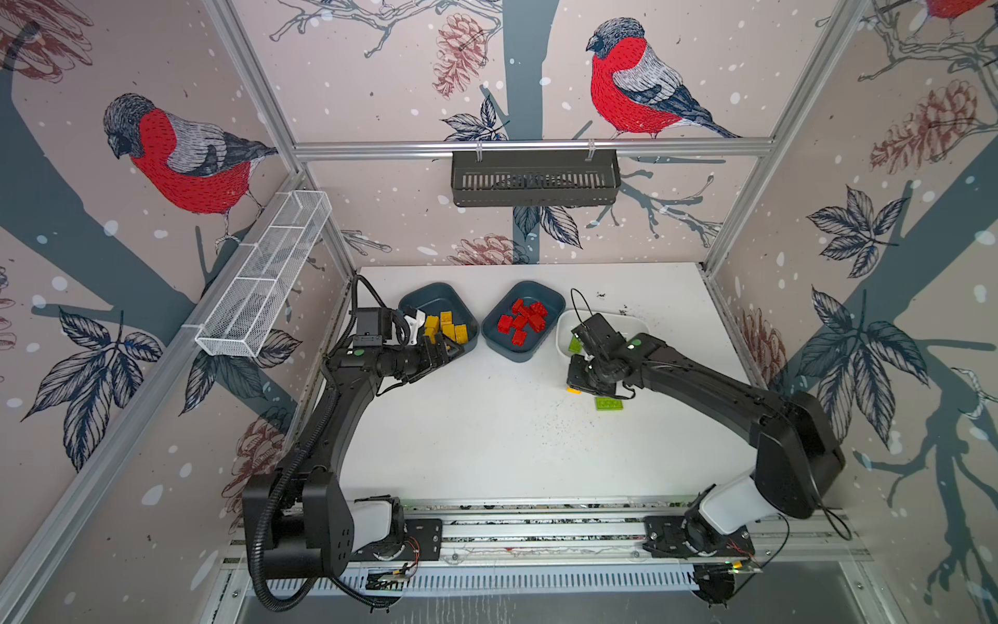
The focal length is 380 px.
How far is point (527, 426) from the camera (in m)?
0.91
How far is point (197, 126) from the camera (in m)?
0.71
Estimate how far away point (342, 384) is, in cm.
54.4
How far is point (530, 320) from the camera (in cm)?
108.4
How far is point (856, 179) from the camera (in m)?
0.73
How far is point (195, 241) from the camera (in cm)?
69.8
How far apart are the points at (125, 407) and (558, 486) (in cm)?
76.3
